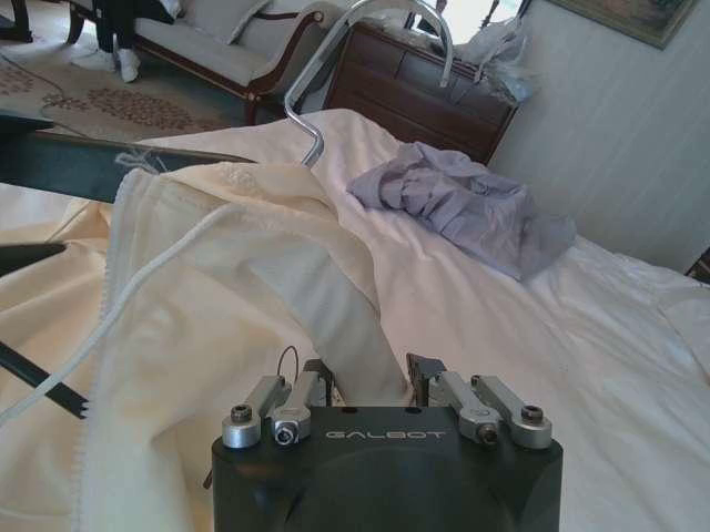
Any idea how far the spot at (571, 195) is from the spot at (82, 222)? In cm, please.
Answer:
324
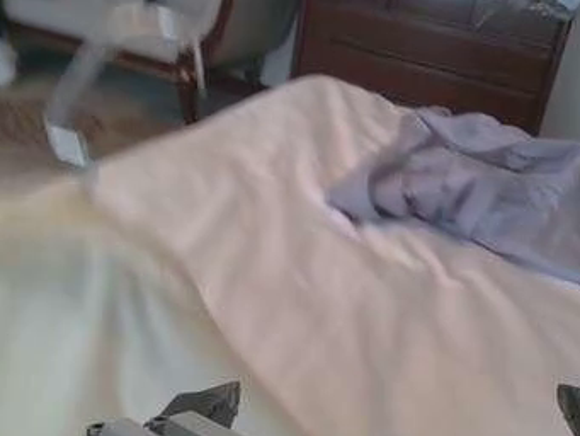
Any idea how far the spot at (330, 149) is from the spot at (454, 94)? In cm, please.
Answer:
185
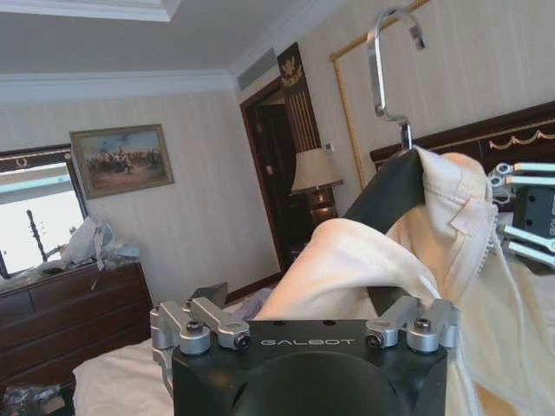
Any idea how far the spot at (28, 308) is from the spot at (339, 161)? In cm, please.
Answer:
255
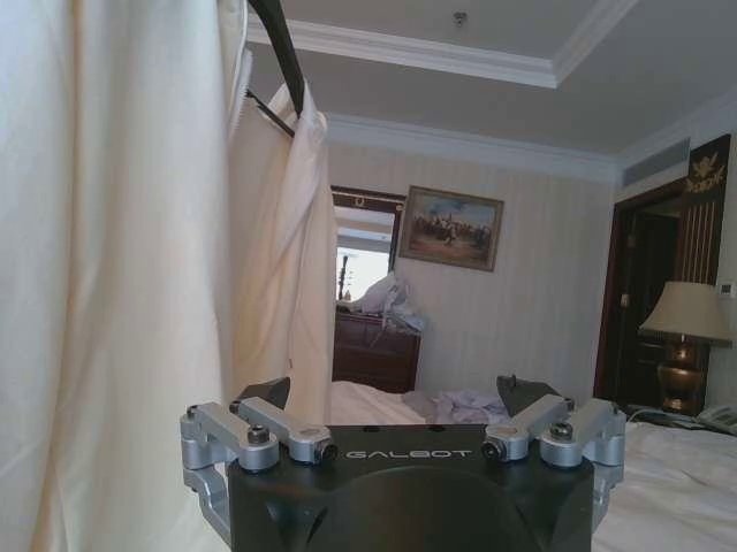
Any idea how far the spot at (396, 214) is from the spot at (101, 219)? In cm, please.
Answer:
348
